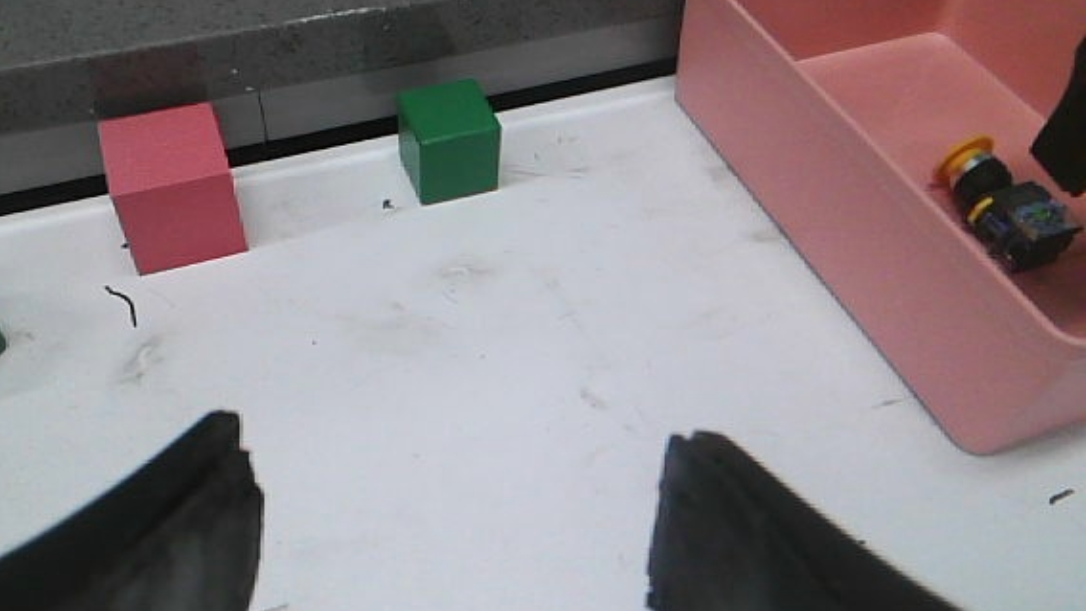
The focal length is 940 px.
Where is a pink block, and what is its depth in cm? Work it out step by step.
Pixel: (163, 159)
Edge pixels: (154, 114), (188, 263)
Apparent span = √((188 - 154)² + (263 - 114)²) = 153 px
True span ≈ 8.2 cm
Depth = focal length · true span / apparent span = 940 · 8.2 / 153 = 50.4 cm
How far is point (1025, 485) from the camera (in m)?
0.437
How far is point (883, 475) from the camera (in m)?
0.438
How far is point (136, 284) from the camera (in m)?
0.508
